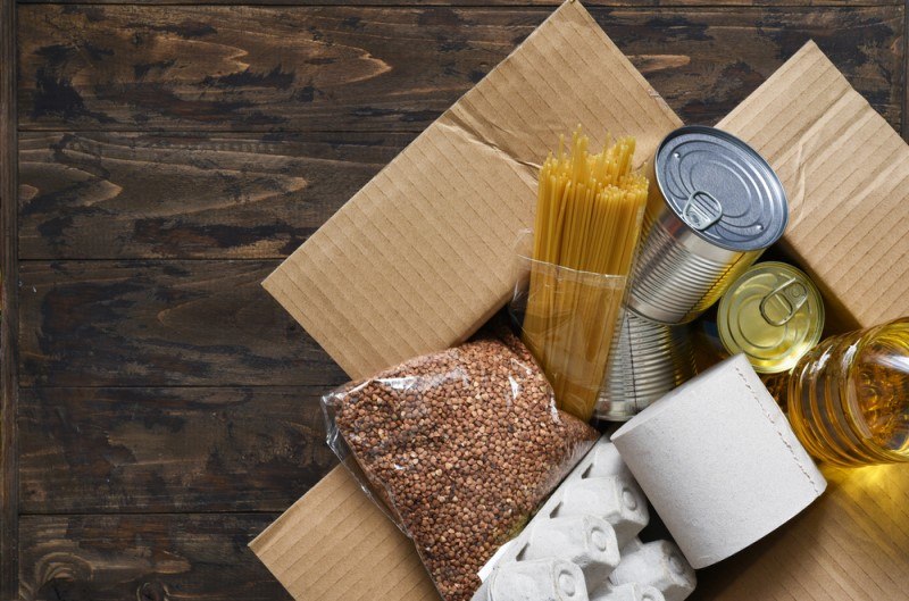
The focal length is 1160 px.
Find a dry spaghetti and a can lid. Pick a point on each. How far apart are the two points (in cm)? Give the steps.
Dry spaghetti: pixel (581, 264), depth: about 59.0 cm
Can lid: pixel (722, 189), depth: about 58.5 cm
Difference across the image: about 8.0 cm
Depth difference = 59.0 - 58.5 = 0.5 cm
Total distance = sqrt(difference across the image^2 + depth difference^2) = sqrt(8.0^2 + 0.5^2) = 8.0 cm
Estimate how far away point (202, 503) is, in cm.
82.0
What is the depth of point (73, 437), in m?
0.82
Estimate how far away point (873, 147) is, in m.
0.60
